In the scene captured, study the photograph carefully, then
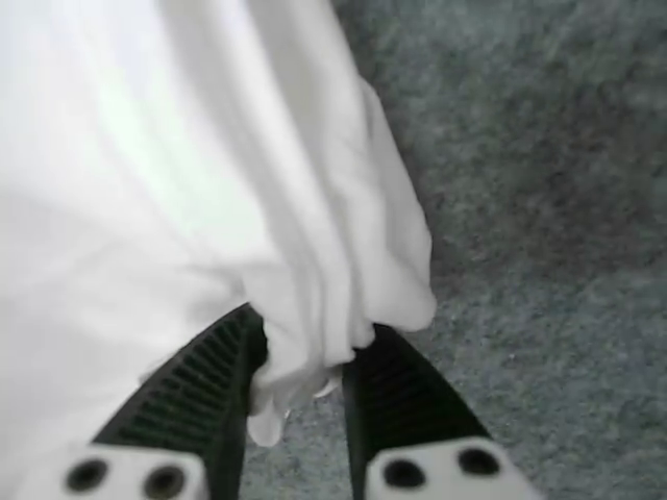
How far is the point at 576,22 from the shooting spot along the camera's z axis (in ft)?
0.257

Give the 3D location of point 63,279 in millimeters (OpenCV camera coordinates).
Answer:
(-64, 8, 114)

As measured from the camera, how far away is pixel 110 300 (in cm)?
11.7

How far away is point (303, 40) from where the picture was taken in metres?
0.080

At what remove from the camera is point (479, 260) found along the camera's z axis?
108 mm

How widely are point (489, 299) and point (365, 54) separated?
66 mm

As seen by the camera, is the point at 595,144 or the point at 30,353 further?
the point at 30,353

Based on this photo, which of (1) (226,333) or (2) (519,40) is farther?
(1) (226,333)

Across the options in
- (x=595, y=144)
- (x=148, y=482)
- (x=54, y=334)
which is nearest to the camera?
(x=148, y=482)

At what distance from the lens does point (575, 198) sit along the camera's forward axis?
98 mm

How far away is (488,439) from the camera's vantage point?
3.21 inches

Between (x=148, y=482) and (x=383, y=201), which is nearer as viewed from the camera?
(x=148, y=482)

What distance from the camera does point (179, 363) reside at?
9.9 centimetres

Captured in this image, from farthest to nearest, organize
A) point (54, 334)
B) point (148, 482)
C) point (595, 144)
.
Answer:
point (54, 334)
point (595, 144)
point (148, 482)

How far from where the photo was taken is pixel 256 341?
0.110 metres

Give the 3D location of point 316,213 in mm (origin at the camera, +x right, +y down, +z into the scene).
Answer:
(-2, -6, 95)

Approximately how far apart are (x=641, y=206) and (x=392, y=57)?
0.062 metres

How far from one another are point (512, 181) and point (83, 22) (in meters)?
0.083

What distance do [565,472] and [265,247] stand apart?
0.454ft

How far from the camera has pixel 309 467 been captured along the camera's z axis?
6.34 inches

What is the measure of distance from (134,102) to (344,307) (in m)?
0.058

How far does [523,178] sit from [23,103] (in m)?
0.098

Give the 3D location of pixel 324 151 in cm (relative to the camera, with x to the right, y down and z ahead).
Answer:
(-0.1, -1.8, 9.0)
